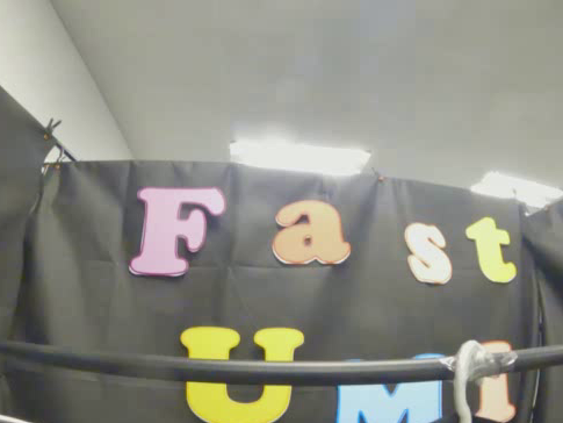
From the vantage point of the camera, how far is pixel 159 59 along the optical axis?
2425 mm

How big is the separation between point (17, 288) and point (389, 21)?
2564mm

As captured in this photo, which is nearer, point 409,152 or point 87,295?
point 87,295

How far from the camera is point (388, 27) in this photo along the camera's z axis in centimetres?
210.1

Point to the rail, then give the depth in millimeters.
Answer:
(286, 368), 230 millimeters

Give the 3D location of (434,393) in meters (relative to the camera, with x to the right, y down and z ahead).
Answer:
(0.479, 0.551, 0.889)

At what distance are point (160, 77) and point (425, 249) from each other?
7.601 feet

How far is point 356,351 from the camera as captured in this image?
3.180 ft

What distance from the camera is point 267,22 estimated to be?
2.17 metres

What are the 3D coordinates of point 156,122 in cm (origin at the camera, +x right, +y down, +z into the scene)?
(-101.7, -89.3, 296.5)

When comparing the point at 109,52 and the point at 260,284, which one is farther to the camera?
the point at 109,52

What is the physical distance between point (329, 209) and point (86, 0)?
7.015ft

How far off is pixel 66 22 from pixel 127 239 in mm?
2057

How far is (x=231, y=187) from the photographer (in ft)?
4.12

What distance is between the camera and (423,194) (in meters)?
1.36

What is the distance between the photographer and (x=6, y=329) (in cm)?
78.1

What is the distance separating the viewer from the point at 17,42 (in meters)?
1.34

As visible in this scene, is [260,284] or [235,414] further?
[260,284]
